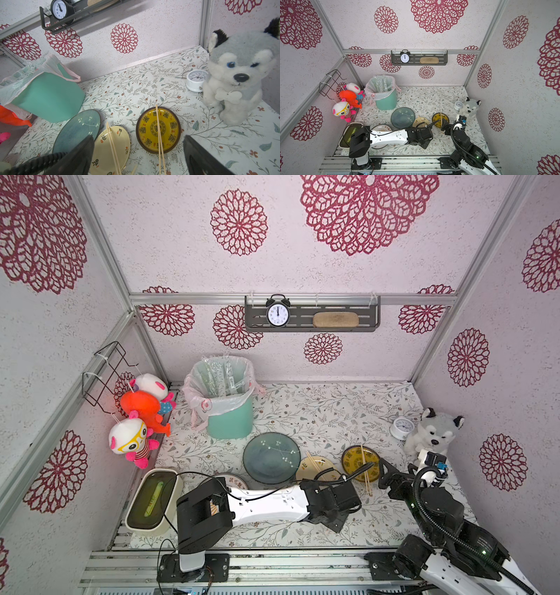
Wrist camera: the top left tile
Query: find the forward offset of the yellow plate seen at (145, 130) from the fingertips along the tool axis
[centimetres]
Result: Approximately 18.6cm.
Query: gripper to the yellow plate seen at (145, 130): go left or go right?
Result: Right!
